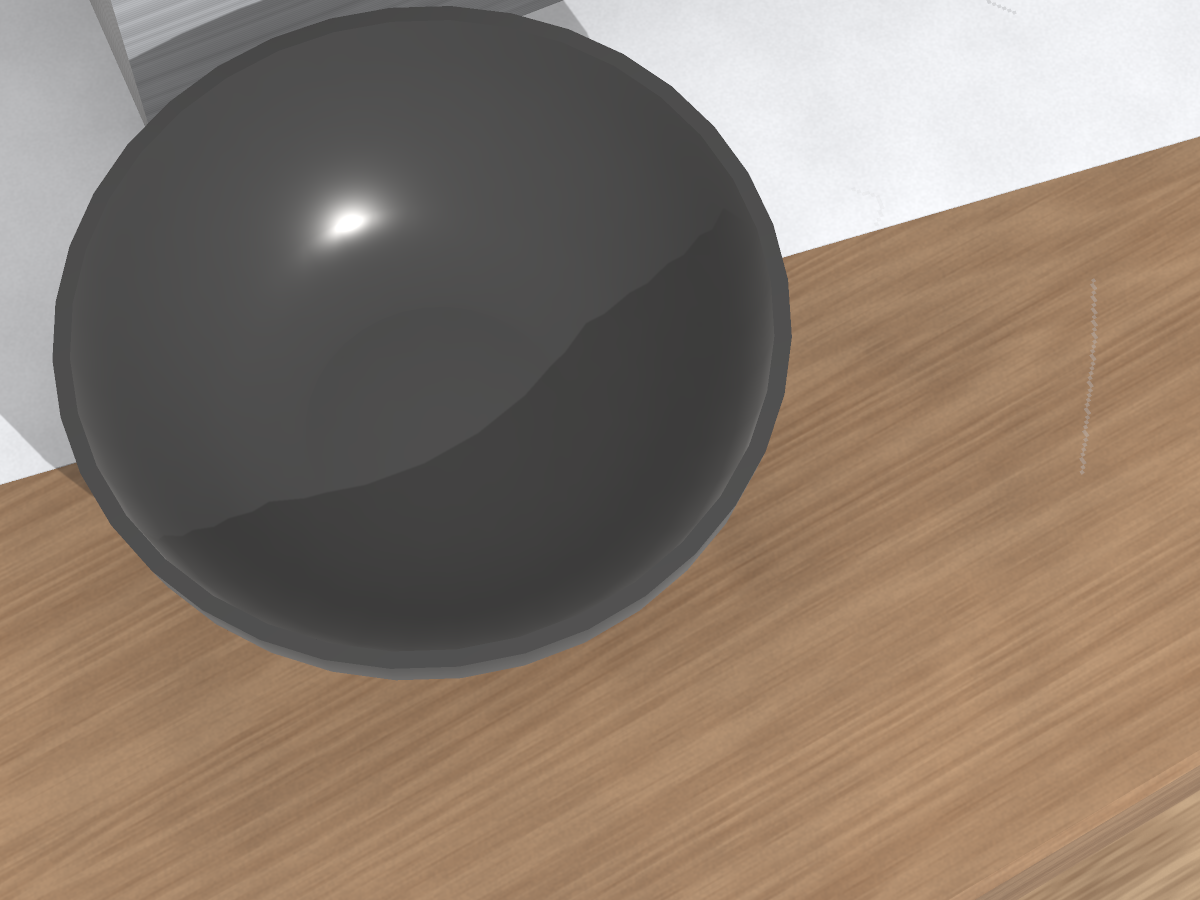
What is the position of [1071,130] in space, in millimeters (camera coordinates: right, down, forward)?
(93, -63, 544)

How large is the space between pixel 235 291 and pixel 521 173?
58 mm

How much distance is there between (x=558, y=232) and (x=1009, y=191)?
9.0cm

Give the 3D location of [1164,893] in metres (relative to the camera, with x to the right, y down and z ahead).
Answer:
(0.276, 0.217, 1.353)

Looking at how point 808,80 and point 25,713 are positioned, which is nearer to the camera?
point 25,713

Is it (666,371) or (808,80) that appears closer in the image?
(666,371)

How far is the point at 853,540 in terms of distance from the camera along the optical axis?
0.510 m

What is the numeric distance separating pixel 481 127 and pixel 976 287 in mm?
100

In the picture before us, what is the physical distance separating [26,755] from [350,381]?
91 millimetres

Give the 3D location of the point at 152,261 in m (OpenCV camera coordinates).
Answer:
(-0.081, -0.034, 0.502)

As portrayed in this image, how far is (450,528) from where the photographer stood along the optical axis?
0.507m

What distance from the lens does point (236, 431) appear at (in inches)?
20.12

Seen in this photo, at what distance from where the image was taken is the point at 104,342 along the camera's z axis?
0.489 m

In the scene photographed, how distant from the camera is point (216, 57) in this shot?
0.522 meters

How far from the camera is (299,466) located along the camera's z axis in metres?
0.511

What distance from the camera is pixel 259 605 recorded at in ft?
1.580

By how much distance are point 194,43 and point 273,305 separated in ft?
0.167

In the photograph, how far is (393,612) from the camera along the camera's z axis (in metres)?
0.494

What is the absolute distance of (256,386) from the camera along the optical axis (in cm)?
51.7
